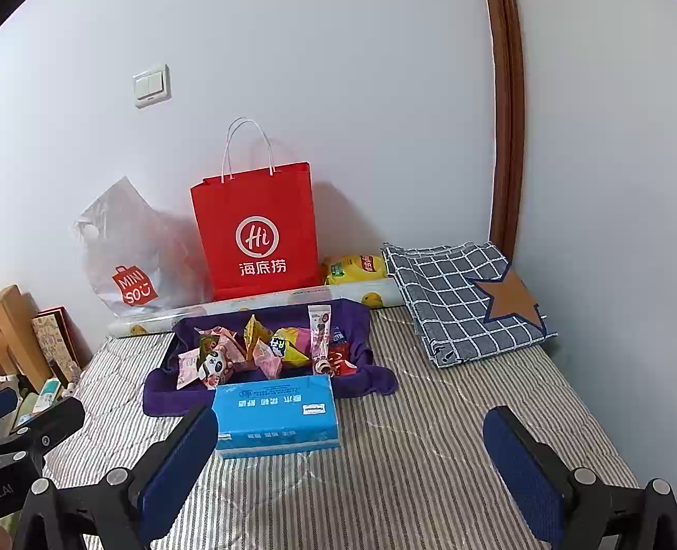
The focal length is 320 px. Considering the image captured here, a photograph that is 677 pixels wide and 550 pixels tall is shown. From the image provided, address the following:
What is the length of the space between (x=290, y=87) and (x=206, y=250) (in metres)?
0.383

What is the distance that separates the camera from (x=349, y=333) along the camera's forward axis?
531 mm

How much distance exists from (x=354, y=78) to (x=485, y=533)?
2.616 ft

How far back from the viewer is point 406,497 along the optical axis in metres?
0.287

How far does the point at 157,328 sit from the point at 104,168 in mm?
420

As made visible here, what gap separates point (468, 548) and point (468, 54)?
90.1 cm

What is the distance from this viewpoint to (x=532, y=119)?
57.3 centimetres

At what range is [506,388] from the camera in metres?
0.417

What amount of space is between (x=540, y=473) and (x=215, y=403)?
382 mm

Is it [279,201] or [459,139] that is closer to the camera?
[279,201]

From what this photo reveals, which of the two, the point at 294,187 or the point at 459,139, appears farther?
the point at 459,139

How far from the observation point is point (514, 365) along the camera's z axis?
46.2 centimetres

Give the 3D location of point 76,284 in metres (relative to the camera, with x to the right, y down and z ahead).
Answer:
(-0.755, -0.003, 0.701)

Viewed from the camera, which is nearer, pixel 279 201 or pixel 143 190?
pixel 279 201

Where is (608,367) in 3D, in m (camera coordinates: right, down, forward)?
(0.490, 0.149, 0.410)

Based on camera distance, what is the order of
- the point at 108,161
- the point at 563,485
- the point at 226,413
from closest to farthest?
the point at 563,485, the point at 226,413, the point at 108,161

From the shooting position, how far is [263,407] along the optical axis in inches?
13.85

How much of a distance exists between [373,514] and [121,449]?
371 millimetres

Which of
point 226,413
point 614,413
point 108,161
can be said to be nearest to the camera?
point 226,413

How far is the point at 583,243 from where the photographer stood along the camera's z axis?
1.579 ft

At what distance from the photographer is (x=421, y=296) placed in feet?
1.814

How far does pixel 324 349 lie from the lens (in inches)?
17.43

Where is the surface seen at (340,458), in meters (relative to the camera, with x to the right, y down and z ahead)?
(0.001, 0.221, 0.344)
